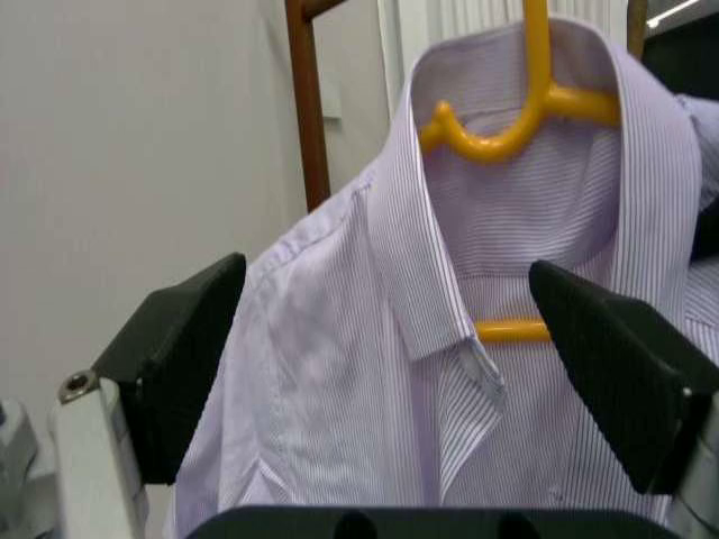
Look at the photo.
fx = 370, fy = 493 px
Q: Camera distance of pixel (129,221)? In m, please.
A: 0.50 metres.
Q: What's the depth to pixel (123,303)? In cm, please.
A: 49 centimetres.
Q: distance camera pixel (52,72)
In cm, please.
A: 44 centimetres.
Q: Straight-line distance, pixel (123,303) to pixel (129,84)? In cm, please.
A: 23 centimetres.
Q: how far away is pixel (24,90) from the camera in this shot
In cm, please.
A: 42 centimetres.
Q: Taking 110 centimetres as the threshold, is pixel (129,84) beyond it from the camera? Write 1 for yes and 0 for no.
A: 0
